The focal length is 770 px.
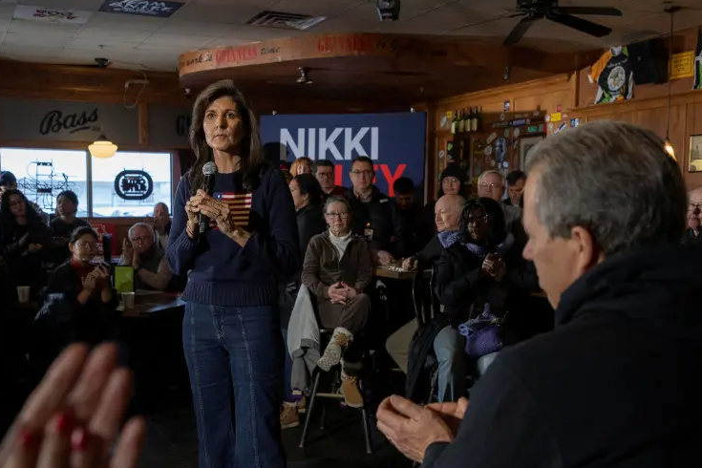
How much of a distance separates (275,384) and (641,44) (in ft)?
22.0

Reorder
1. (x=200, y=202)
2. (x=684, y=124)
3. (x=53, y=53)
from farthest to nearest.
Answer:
(x=53, y=53), (x=684, y=124), (x=200, y=202)

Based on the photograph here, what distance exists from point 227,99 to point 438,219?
8.48 ft

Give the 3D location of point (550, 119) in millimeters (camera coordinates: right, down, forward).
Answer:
(2281, -1301, 9067)

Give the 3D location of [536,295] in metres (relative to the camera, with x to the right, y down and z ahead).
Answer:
(0.96, 0.32, 4.04)

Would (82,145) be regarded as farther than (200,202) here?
Yes

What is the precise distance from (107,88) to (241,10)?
159 inches

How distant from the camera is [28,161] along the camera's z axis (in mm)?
9935

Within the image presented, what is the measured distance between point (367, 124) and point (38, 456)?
7.88m

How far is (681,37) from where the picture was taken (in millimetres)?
7555

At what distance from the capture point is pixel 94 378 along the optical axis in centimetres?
59

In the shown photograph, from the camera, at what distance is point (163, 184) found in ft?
35.6

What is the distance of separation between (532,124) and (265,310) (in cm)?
755

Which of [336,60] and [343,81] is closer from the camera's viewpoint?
[336,60]

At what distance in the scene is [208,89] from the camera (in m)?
2.45

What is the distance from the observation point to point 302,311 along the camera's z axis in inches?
171

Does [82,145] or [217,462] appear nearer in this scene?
[217,462]

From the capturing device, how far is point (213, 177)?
7.86 ft

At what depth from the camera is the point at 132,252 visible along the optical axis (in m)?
5.31

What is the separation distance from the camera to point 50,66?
32.4 feet

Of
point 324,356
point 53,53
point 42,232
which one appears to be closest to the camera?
point 324,356

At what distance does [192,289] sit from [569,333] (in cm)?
157

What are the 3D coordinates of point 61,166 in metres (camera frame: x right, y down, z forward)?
(-3.85, -0.89, 10.18)
